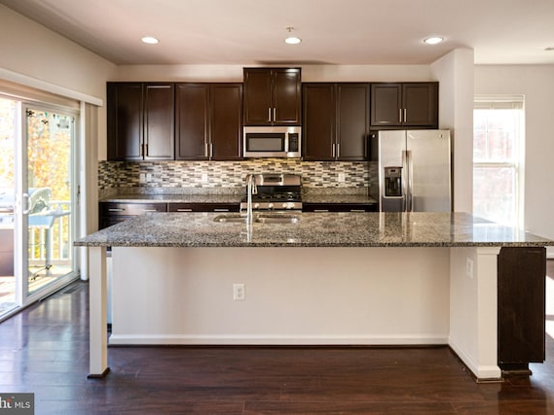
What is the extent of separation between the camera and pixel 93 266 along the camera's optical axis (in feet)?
7.83

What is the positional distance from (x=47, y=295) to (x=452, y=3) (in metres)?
4.35

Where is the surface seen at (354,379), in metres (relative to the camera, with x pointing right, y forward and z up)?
(0.44, 2.42, -0.98)

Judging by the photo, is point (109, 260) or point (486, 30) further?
point (486, 30)

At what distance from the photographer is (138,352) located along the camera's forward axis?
278 centimetres

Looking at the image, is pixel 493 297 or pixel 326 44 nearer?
pixel 493 297

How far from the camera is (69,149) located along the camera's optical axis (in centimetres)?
454

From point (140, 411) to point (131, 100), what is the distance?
3.87 m

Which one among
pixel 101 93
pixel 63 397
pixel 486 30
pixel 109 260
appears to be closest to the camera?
pixel 63 397

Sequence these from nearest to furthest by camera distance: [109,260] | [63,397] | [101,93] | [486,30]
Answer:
[63,397]
[109,260]
[486,30]
[101,93]

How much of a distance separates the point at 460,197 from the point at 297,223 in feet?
8.63

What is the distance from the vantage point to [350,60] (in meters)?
5.04

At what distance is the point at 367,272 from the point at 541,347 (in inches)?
42.1

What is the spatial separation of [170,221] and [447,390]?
1.98 metres

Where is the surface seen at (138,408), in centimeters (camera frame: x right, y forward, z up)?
(-69, 214, -101)

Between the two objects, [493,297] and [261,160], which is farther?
[261,160]

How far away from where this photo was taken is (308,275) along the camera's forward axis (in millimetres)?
2823

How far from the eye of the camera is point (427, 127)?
502cm

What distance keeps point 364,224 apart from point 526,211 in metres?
3.91

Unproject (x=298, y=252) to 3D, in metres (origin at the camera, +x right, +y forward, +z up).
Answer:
(0.14, 2.82, -0.30)

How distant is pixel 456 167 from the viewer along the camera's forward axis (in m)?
4.65

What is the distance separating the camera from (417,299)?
112 inches

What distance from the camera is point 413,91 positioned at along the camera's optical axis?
5.01 meters
